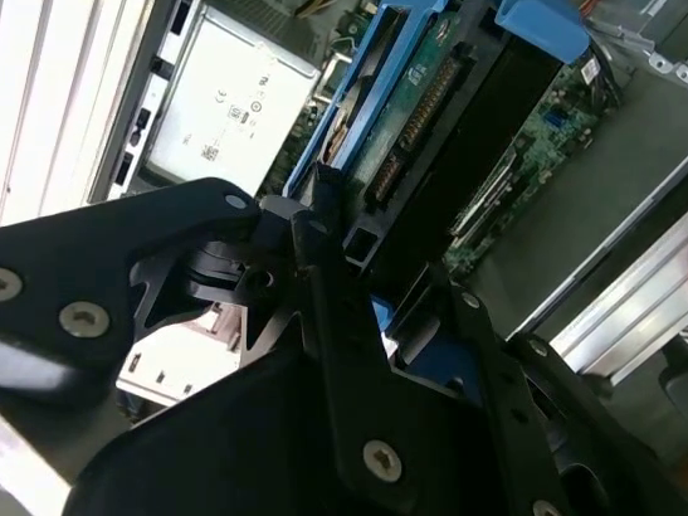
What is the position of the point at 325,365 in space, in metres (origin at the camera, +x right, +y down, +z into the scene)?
(-0.003, 0.016, 0.076)

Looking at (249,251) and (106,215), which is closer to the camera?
(106,215)

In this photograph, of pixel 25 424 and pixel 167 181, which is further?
pixel 167 181

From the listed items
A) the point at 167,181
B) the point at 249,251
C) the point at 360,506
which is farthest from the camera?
the point at 167,181

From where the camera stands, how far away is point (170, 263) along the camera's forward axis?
0.096 m

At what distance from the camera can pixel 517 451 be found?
77mm

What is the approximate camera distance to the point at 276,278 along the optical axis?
11.0 centimetres

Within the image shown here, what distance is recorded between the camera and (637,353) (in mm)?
646

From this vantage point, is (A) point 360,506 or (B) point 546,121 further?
(B) point 546,121

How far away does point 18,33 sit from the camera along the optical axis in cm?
44.0

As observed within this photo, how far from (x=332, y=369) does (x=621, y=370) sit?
70.7cm

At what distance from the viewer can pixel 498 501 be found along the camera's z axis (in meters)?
0.070

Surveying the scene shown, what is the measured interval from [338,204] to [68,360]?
0.093 meters

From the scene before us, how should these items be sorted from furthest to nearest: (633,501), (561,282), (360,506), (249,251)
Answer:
1. (561,282)
2. (249,251)
3. (633,501)
4. (360,506)

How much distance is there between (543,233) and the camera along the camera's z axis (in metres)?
0.457

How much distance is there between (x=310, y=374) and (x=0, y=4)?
0.521 meters

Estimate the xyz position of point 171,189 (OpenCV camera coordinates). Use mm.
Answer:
(-36, -14, 102)

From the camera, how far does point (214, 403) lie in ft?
0.226

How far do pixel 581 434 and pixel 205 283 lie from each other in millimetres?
81

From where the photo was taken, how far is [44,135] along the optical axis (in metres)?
0.493

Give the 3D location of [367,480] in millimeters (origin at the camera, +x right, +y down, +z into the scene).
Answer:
(3, 27, 62)

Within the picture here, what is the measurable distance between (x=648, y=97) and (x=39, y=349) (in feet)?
1.540

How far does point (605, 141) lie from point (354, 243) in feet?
1.280
